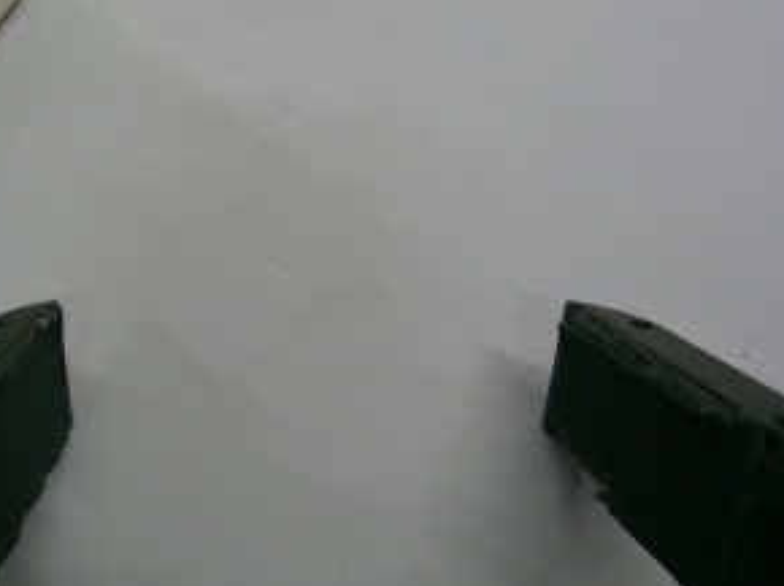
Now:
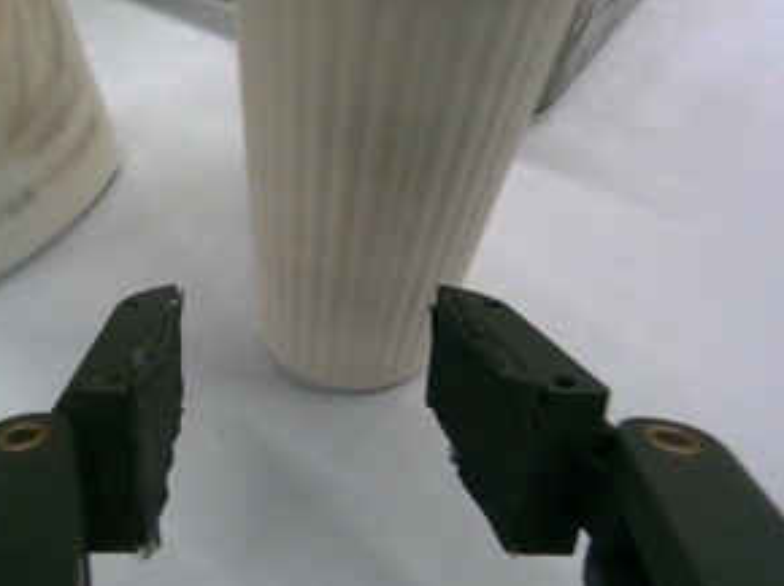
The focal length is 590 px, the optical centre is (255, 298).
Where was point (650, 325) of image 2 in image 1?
[350, 73]
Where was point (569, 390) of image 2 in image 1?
on the gripper
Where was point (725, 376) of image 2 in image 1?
[429, 119]
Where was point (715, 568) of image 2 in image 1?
on the gripper
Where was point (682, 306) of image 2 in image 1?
[390, 48]
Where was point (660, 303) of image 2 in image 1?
[365, 48]
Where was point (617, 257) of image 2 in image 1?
[322, 4]
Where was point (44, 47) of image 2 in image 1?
out of view
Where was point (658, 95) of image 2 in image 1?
out of view
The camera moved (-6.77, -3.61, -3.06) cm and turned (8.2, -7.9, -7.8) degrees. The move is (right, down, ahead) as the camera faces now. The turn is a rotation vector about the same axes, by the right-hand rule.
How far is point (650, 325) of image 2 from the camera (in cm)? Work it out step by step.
In image 1: (350, 73)
Lens distortion: small
Without the rotation = (350, 73) rotated by (-8.2, 7.9, 7.8) degrees = (454, 179)
Disparity in x = 454 − 650 = -196 px
Pixels from centre = 454 − 255 = 199 px
Depth = (focal length × move right − pixels from centre × move ahead) / disparity = (590 × (-6.77) − 199 × (-3.06)) / (-196) = (-3994.3 − (-608.94)) / (-196) = -3385.36 / (-196) = 17.3 cm
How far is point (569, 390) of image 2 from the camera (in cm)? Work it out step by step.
In image 1: it moves with the camera, so can't triangulate
Depth ≈ 6.9 cm
